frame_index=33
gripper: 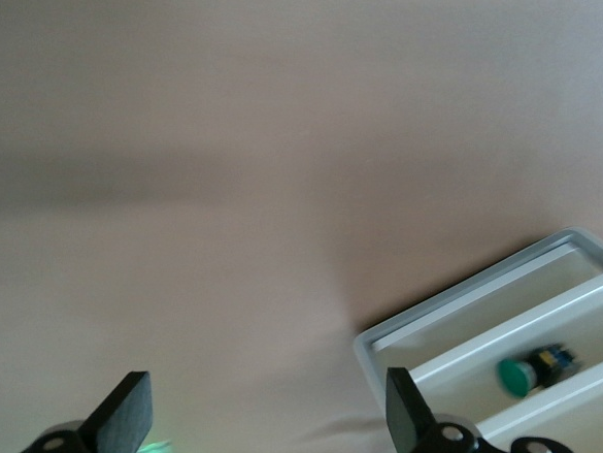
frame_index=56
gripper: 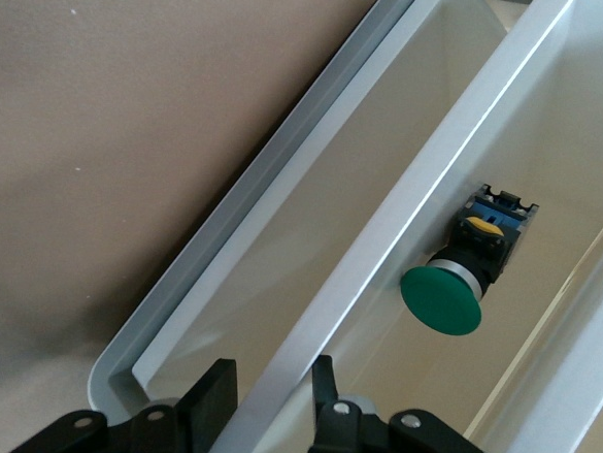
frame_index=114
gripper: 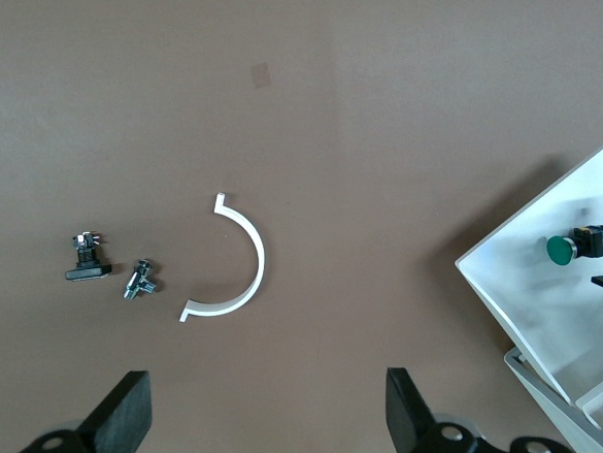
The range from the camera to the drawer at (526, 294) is 22 in.
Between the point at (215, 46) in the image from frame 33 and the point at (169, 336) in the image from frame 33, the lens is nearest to the point at (215, 46) in the image from frame 33.
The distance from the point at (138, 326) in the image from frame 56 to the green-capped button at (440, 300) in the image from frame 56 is 6 in.
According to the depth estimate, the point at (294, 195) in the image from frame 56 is 7 in from the camera.
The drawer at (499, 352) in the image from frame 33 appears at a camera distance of 16 in.
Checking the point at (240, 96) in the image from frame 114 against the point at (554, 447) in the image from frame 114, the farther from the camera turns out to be the point at (240, 96) in the image from frame 114.
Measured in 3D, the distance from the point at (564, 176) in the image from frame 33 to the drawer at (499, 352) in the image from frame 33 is 8 in.
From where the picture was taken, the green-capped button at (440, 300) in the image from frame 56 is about 7 in away.
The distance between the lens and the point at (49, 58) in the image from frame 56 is 5 in.
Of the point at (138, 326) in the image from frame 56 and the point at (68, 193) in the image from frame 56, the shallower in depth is the point at (68, 193) in the image from frame 56.
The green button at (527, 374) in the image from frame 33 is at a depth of 16 in.
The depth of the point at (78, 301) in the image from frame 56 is 7 in.
